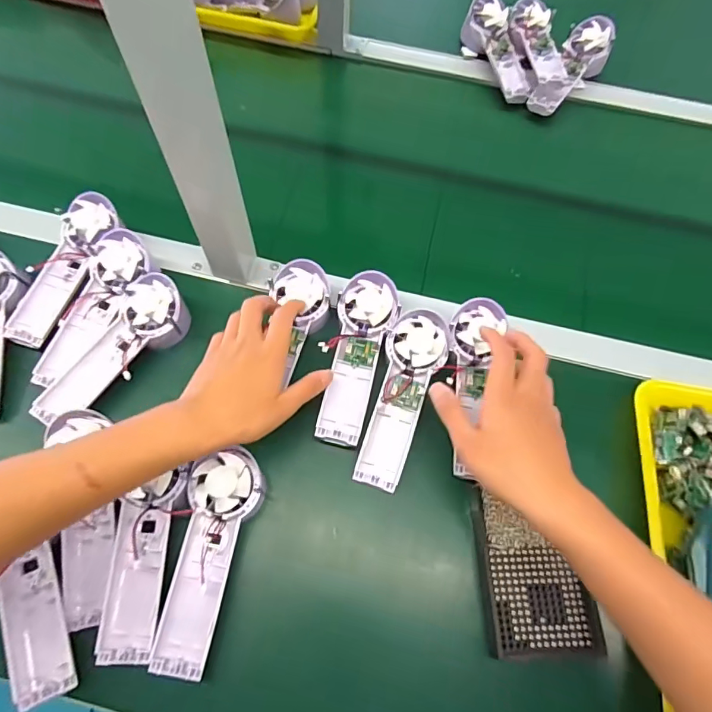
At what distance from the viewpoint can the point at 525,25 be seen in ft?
2.238

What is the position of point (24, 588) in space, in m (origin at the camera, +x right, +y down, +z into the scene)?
(-0.271, 0.190, 0.382)

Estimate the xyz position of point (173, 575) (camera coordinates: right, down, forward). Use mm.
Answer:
(-149, 178, 380)

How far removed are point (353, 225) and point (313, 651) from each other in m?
0.849

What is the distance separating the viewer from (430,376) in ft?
1.510

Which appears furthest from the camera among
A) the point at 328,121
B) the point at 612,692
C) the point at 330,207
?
the point at 330,207

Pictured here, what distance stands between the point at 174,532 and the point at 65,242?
0.339 metres

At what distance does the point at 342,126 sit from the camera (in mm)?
869

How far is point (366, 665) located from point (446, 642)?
69mm

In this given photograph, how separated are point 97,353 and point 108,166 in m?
1.320

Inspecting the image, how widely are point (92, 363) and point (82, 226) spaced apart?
0.158m

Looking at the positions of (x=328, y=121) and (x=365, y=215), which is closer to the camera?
(x=328, y=121)

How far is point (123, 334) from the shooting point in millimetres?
472

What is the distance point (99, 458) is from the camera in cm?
30.4

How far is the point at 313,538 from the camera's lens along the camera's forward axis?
420 millimetres

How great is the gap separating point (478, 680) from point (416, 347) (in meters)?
0.289

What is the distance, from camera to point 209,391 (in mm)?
368

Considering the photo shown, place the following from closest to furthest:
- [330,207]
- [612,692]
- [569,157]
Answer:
[612,692] → [569,157] → [330,207]

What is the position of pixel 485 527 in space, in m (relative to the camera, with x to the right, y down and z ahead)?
(0.116, 0.153, 0.418)

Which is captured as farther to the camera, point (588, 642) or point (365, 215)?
point (365, 215)

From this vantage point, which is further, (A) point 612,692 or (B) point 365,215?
(B) point 365,215

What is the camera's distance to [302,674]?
381mm

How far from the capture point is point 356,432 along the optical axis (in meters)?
0.441
